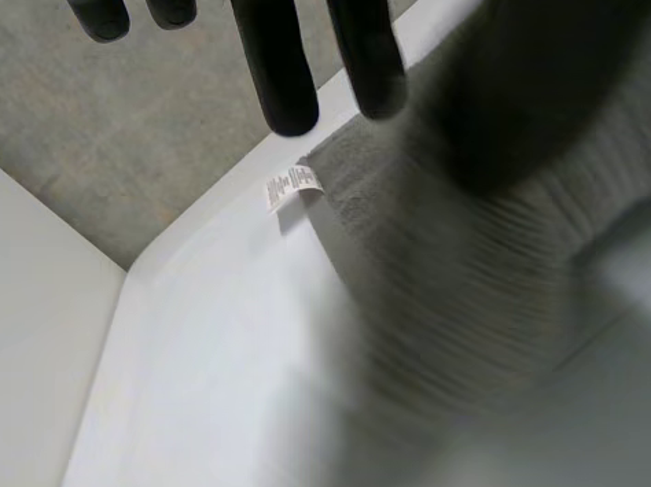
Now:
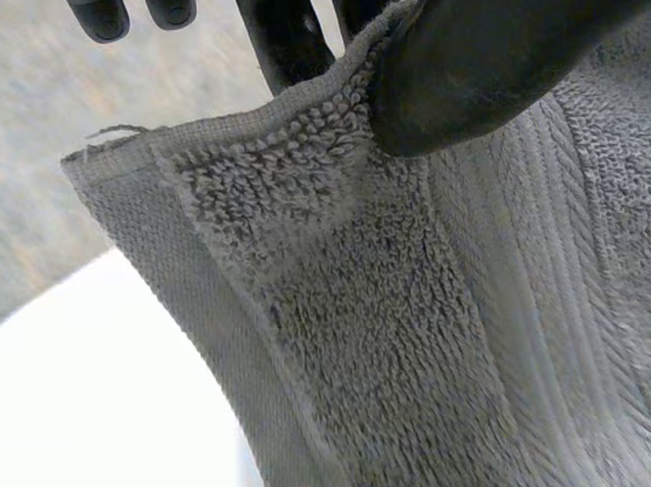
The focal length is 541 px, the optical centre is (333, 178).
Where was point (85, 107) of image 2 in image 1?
[176, 52]
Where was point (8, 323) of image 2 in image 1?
[148, 250]
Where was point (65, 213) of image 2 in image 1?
[176, 150]
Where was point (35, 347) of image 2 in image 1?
[170, 263]
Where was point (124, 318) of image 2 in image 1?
[236, 228]
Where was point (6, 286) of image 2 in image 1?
[141, 219]
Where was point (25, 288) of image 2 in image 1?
[156, 220]
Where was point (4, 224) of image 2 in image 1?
[129, 166]
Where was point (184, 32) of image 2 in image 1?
out of view
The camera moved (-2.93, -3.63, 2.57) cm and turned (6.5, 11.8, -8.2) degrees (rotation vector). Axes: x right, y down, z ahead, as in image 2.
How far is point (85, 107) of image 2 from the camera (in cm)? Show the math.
Same point in image 1: (176, 52)
Lens distortion: small
Without the rotation = (176, 52) rotated by (-6.5, -11.8, 8.2) degrees = (68, 77)
Parallax in y = 77 − 107 = -30 px
Pixels from centre = 77 − 178 = -101 px
Depth = (focal length × move down − pixels from centre × move ahead) / parallax = (541 × (-3.63) − (-101) × 2.57) / (-30) = (-1963.83 − (-259.57)) / (-30) = -1704.26 / (-30) = 56.8 cm
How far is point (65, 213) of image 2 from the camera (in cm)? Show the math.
Same point in image 1: (176, 150)
Lens distortion: small
Without the rotation = (176, 150) rotated by (-6.5, -11.8, 8.2) degrees = (48, 179)
Parallax in y = 179 − 213 = -34 px
Pixels from centre = 179 − 178 = 1 px
Depth = (focal length × move down − pixels from centre × move ahead) / parallax = (541 × (-3.63) − 1 × 2.57) / (-34) = (-1963.83 − 2.57) / (-34) = -1966.4 / (-34) = 57.8 cm
